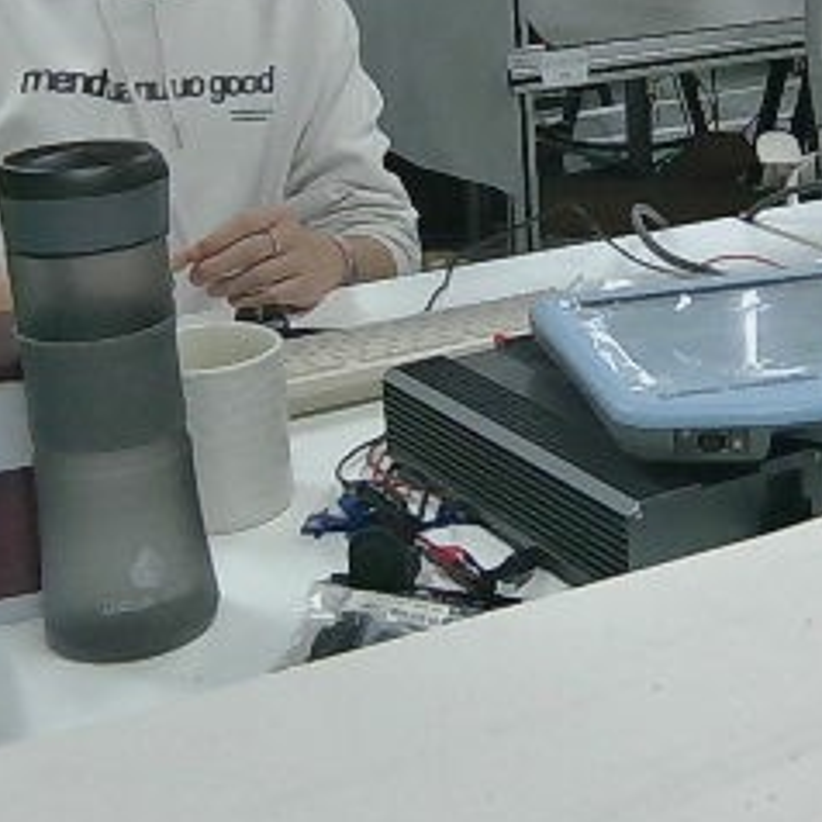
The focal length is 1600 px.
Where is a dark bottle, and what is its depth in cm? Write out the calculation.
Position in the image: (132, 588)
Endpoints: (76, 141), (136, 656)
Size in the image = √((136 − 76)² + (656 − 141)²) = 518 px
True size ≈ 23.6 cm
Distance from the camera = focal length × true size / size in the image = 1600 × 23.6 / 518 = 72.9 cm
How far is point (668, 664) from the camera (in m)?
0.553
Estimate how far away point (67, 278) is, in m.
0.690
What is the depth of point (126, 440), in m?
0.714
